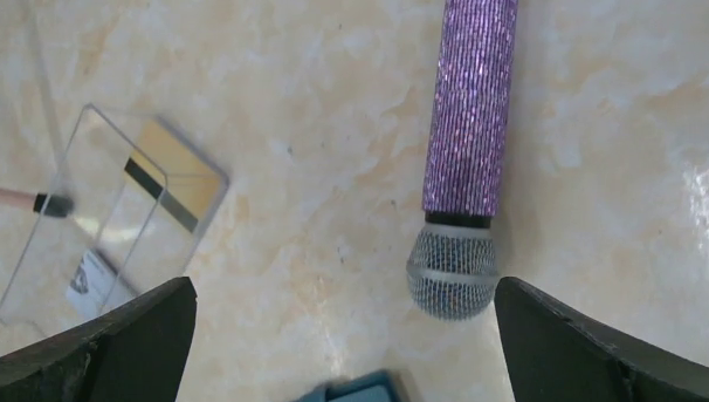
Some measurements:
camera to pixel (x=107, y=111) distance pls 43 cm.
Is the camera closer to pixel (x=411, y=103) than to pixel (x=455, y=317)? Nope.
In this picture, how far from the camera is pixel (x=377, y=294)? 33 cm.
